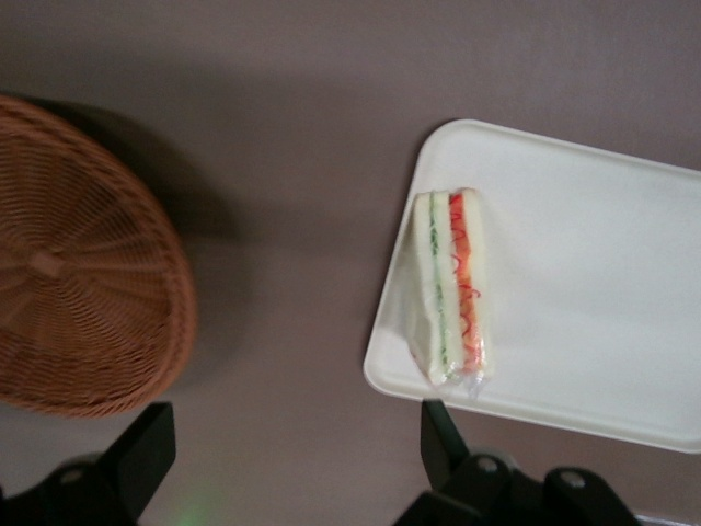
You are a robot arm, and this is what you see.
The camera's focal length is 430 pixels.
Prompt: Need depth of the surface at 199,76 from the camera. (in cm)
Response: It's 31.6 cm away.

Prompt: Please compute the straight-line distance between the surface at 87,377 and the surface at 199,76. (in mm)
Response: Straight line: 311 mm.

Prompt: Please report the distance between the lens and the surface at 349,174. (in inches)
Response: Its depth is about 13.5 in.

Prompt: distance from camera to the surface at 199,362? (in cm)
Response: The camera is 43.6 cm from the surface at 199,362.

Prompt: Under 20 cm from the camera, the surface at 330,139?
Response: no

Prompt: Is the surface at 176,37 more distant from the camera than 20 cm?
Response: yes

